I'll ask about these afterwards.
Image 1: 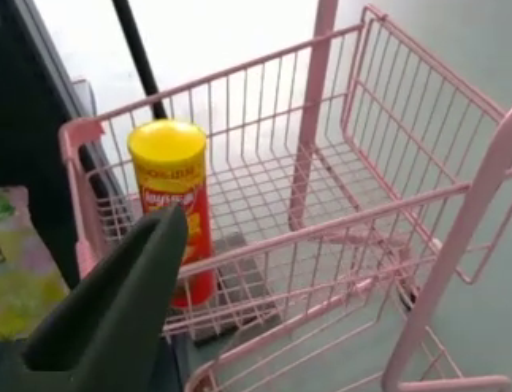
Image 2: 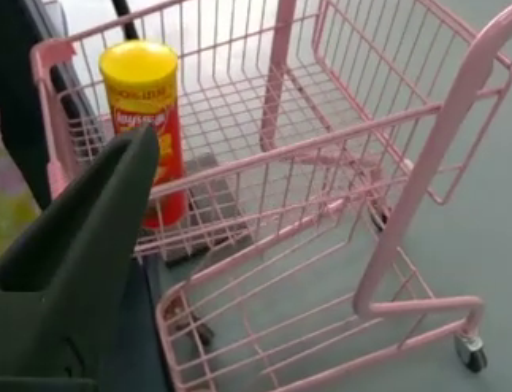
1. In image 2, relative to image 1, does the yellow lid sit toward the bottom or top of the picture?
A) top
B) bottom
A)
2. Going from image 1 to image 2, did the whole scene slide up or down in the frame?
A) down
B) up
B)
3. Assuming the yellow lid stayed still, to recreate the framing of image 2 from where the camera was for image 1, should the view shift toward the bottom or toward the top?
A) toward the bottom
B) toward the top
A)
